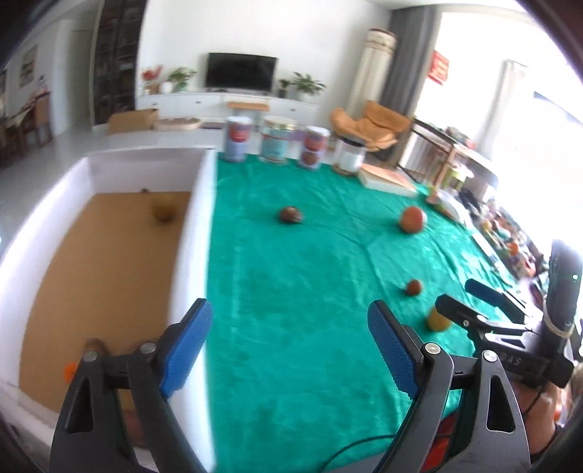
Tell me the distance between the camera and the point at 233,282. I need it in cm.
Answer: About 30.0 cm.
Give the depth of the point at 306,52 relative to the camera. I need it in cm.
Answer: Its depth is about 208.1 cm.
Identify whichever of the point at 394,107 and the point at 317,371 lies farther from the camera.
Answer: The point at 394,107 is the more distant one.
